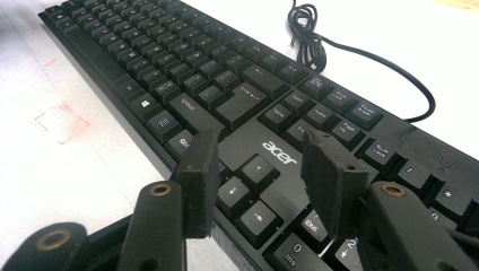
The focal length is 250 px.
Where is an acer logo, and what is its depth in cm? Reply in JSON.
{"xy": [277, 151], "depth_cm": 14.6}
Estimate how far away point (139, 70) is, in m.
0.20
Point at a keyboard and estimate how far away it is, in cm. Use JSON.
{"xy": [190, 78], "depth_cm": 18.4}
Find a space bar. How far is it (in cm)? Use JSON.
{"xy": [106, 68], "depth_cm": 20.2}
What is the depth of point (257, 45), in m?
0.21
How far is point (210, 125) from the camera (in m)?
0.16
